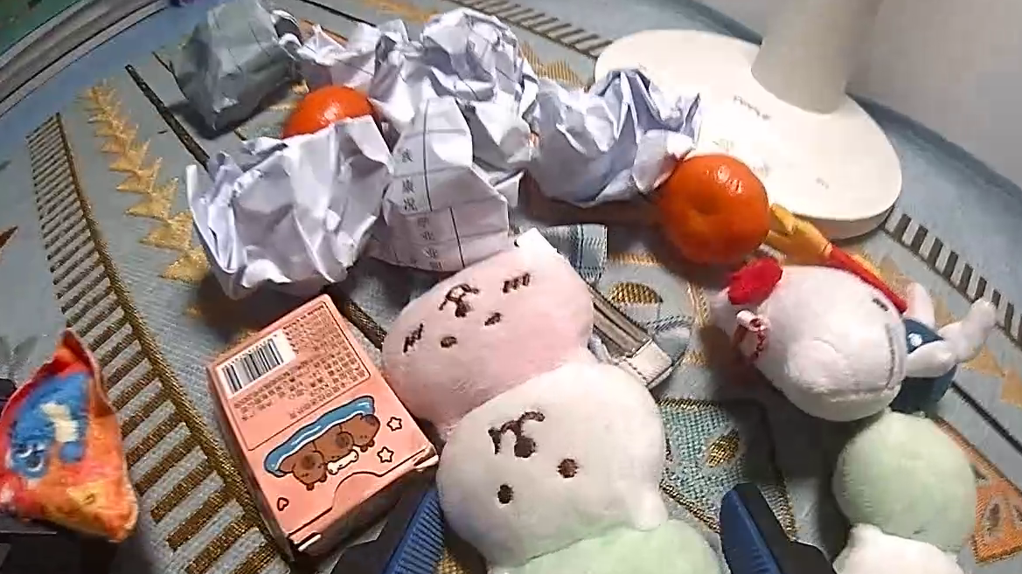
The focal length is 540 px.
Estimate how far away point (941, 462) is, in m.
0.119
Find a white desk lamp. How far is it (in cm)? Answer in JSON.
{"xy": [776, 108], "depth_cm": 23.0}
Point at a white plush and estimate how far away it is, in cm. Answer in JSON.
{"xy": [558, 463], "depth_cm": 10.3}
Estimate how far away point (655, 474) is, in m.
0.110
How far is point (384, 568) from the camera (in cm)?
8.4
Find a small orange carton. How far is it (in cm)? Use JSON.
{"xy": [330, 447], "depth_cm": 11.3}
